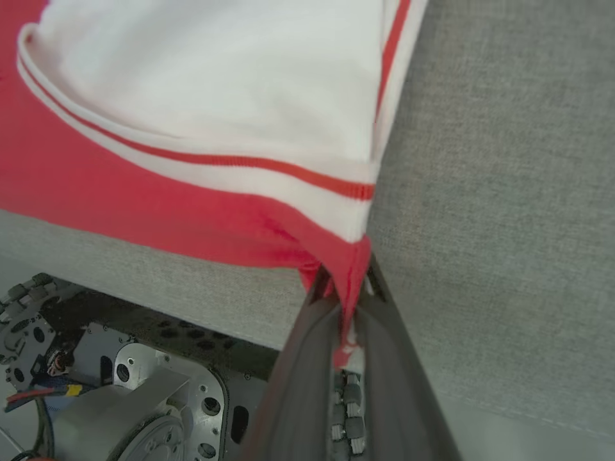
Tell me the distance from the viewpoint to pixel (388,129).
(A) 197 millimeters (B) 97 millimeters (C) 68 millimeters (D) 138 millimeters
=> B
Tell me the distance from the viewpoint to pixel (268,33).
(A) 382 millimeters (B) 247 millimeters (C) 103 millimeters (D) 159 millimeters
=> C
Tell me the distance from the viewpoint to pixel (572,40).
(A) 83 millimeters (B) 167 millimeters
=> A
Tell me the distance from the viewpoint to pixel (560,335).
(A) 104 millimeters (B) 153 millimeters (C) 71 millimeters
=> A
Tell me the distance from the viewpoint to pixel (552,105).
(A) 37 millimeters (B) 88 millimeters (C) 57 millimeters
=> B
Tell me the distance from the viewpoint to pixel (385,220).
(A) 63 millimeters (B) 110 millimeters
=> B
